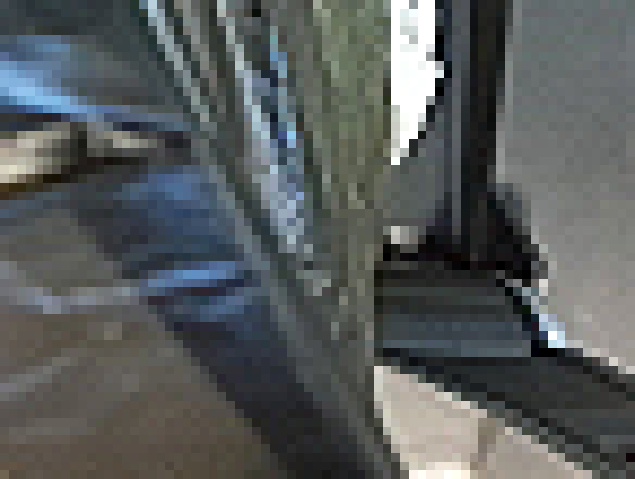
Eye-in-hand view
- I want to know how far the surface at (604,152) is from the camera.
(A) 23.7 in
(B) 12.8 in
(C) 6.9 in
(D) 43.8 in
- (A) 23.7 in
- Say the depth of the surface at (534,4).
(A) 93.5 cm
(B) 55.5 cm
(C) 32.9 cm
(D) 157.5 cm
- (B) 55.5 cm
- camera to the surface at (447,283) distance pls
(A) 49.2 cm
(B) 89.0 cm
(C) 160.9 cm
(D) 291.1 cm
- (A) 49.2 cm
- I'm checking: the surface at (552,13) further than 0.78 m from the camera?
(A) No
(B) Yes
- (A) No
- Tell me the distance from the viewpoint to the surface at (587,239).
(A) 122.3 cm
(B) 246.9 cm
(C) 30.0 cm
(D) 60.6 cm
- (D) 60.6 cm
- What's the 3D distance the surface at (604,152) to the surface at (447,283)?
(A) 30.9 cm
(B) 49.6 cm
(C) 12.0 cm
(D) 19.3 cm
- (D) 19.3 cm
